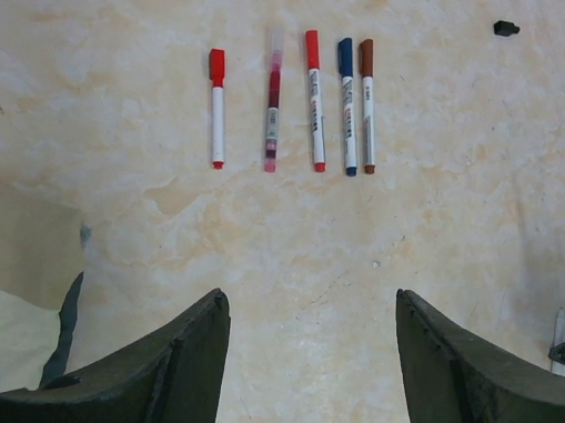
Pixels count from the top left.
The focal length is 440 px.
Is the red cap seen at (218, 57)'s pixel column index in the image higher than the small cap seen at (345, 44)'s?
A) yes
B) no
B
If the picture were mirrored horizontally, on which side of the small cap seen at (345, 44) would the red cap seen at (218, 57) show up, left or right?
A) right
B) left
A
